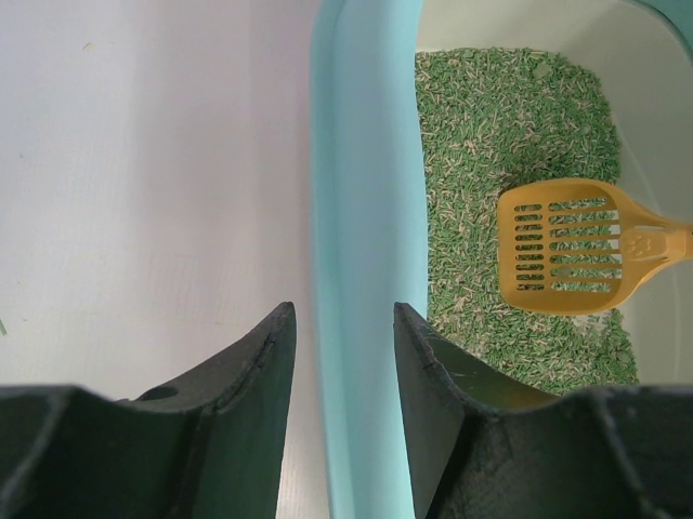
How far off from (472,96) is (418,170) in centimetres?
21.8

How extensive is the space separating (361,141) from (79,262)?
8.56 inches

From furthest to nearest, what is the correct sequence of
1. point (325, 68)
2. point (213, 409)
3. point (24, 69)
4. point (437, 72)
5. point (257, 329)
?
point (437, 72), point (24, 69), point (325, 68), point (257, 329), point (213, 409)

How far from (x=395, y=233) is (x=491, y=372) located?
0.112 m

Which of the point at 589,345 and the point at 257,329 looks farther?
the point at 589,345

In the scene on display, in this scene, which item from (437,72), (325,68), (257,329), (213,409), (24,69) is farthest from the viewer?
(437,72)

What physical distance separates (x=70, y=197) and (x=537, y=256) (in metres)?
0.361

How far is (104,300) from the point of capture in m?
0.293

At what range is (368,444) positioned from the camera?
0.212 m

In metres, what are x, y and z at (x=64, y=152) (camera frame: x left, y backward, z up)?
(0.204, -0.297, 0.077)

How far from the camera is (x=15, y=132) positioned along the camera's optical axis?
292mm

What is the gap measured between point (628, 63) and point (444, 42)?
166 mm

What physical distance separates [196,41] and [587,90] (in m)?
0.352

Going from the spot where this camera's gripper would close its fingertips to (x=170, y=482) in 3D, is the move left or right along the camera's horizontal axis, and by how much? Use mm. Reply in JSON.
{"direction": "left", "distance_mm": 20}

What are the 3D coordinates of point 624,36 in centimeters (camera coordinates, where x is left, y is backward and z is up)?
(-23.3, -35.3, 19.0)

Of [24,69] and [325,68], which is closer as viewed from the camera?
[325,68]

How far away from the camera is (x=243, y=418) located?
0.244 ft

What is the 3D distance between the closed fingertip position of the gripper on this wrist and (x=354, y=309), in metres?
0.077

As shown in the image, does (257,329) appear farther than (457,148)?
No

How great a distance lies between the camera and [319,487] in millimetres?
313

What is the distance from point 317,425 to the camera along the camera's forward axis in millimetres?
318

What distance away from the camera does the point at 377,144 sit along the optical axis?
0.206 meters

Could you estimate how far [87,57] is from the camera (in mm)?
308

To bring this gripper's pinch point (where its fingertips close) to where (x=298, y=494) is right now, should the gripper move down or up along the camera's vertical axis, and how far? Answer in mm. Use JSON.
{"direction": "down", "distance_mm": 155}

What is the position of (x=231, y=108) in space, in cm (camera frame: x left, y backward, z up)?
(9.3, -32.9, 11.9)

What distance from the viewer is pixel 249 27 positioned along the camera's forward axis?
0.340 meters

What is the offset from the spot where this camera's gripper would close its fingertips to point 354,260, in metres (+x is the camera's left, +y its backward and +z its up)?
(-0.005, -0.078, 0.019)
